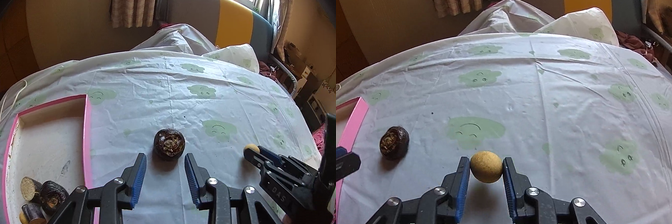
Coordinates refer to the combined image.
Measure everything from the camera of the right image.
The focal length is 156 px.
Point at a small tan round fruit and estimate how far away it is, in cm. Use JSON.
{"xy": [486, 167], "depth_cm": 10.7}
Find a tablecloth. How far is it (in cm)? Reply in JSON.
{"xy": [562, 108], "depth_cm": 17.5}
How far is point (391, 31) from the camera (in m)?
1.045
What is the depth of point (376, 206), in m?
0.126
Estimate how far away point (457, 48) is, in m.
0.318
